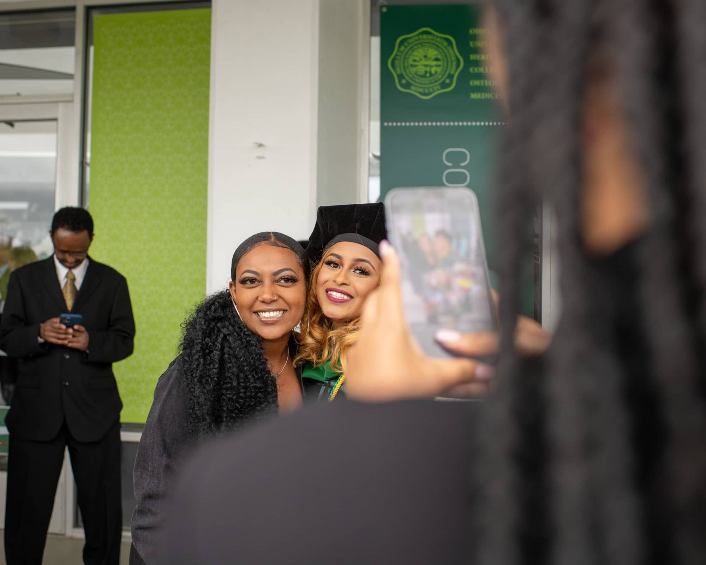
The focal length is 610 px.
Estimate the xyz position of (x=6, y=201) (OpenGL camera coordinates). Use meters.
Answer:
(-2.44, 0.57, -4.27)

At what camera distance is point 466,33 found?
377 cm

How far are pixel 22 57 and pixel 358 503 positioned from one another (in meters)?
4.83

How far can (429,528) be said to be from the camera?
0.43 metres

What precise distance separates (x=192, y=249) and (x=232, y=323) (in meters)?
2.11

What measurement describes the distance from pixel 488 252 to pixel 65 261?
7.94 ft

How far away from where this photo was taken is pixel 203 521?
46cm

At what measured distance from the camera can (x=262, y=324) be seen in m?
2.14

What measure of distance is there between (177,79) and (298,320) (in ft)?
8.54

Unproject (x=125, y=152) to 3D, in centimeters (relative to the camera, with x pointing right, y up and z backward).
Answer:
(-155, 89, -412)

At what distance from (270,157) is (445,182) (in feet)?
3.83

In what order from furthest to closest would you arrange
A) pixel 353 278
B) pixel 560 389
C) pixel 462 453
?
pixel 353 278, pixel 462 453, pixel 560 389

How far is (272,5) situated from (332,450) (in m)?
3.07

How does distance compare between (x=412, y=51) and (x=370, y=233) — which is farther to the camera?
(x=412, y=51)

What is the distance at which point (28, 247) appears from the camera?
424 centimetres

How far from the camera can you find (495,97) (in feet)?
1.58

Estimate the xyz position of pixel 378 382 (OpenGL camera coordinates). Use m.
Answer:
(0.02, -0.08, -0.49)

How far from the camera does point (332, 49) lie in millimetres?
3342

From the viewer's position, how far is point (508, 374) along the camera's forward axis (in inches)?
14.9

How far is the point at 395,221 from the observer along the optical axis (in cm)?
97

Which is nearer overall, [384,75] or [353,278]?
[353,278]

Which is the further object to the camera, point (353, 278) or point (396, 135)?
point (396, 135)

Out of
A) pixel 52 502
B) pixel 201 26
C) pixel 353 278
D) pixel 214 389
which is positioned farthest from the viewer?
pixel 201 26
